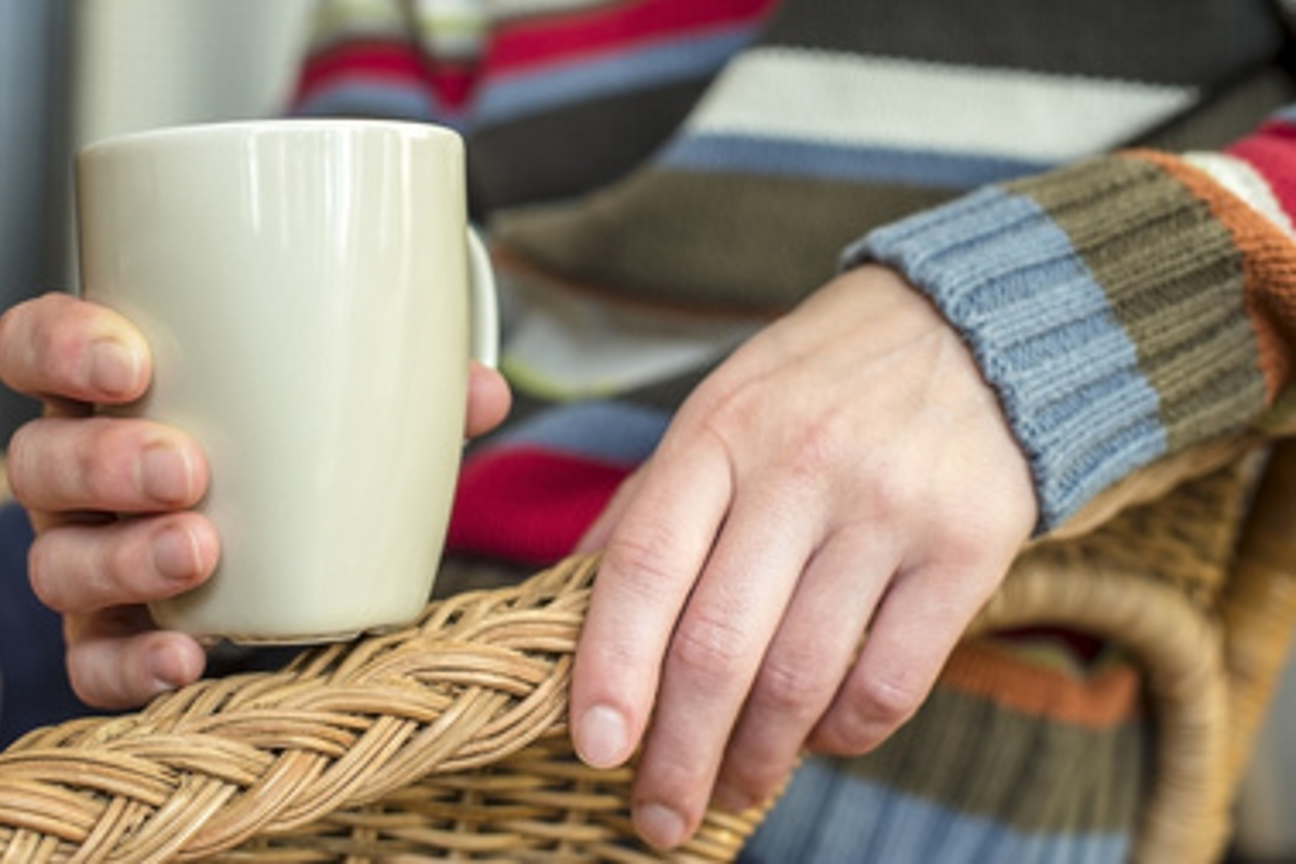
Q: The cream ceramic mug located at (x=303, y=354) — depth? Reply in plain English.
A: 0.487m from the camera.
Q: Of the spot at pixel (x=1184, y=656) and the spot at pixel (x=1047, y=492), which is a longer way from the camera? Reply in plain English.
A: the spot at pixel (x=1184, y=656)
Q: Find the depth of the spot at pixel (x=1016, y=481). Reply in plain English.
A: The spot at pixel (x=1016, y=481) sits about 0.517m away.
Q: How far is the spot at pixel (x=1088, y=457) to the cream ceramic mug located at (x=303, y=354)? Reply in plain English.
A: Around 0.174m, point to point.
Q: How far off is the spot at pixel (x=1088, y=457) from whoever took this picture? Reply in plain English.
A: I'd estimate 0.528m.
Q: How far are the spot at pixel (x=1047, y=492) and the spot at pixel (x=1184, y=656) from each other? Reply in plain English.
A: Looks like 0.150m.
